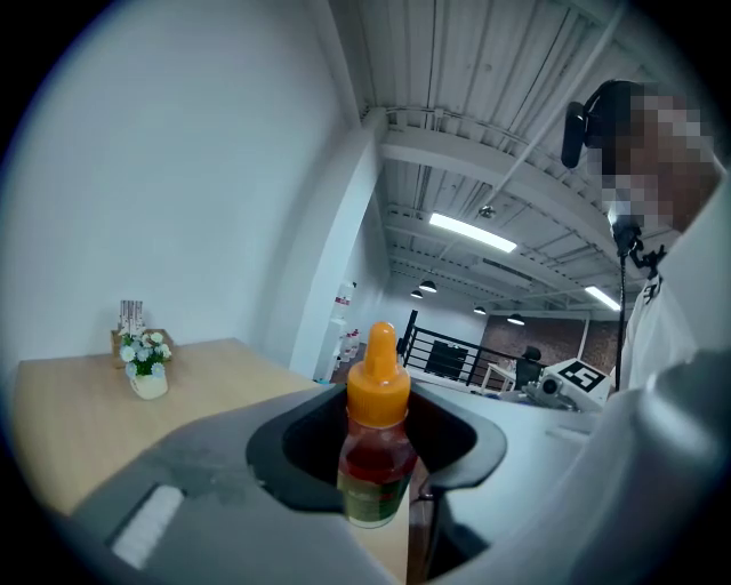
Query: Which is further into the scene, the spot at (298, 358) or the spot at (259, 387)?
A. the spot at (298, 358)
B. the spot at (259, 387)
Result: A. the spot at (298, 358)
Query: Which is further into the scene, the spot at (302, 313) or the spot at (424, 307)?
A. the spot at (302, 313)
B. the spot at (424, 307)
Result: B. the spot at (424, 307)
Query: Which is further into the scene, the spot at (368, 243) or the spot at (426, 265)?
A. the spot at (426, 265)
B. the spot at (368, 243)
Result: A. the spot at (426, 265)
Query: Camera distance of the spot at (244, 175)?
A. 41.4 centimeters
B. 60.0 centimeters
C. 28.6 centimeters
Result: B. 60.0 centimeters
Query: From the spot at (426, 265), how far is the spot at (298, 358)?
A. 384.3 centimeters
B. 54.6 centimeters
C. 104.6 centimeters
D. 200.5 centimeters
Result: A. 384.3 centimeters
